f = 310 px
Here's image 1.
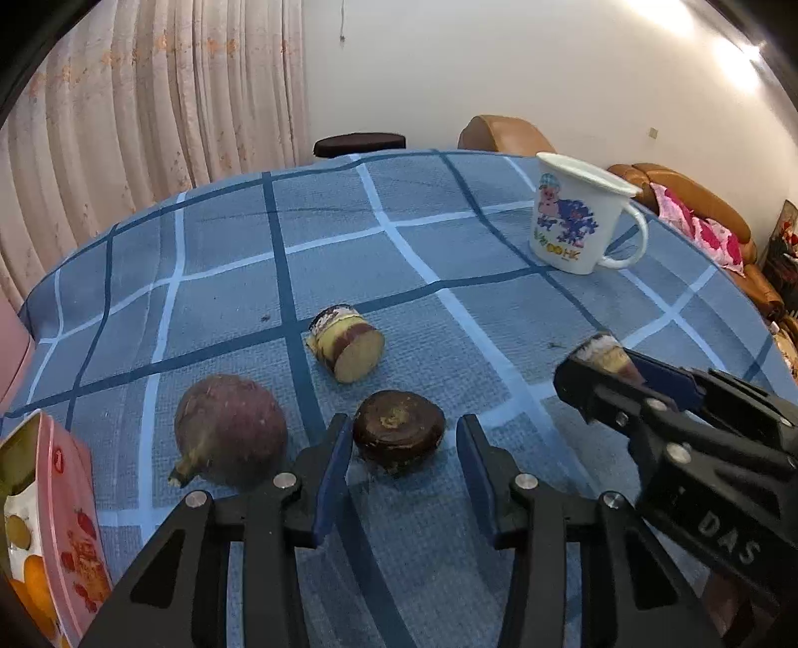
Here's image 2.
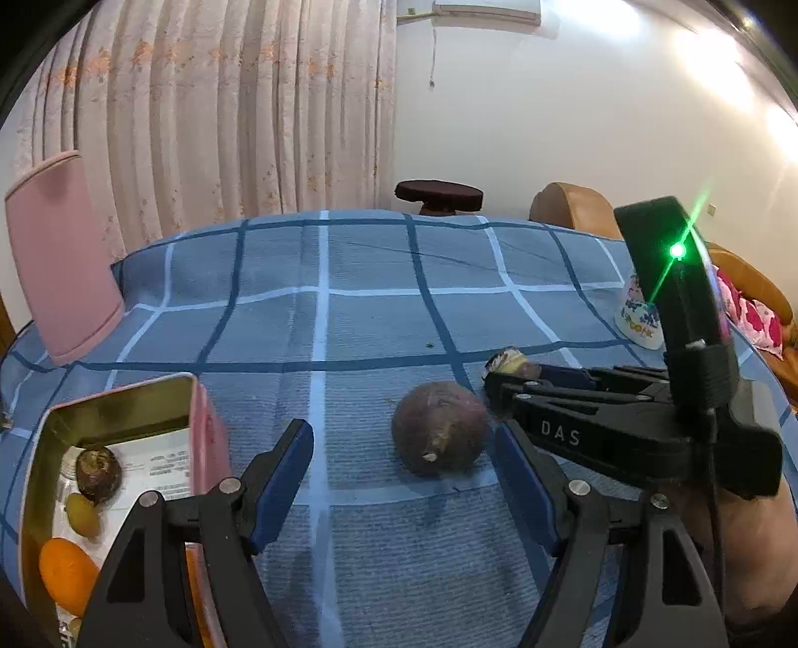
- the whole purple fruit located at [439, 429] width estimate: 4.9 centimetres.
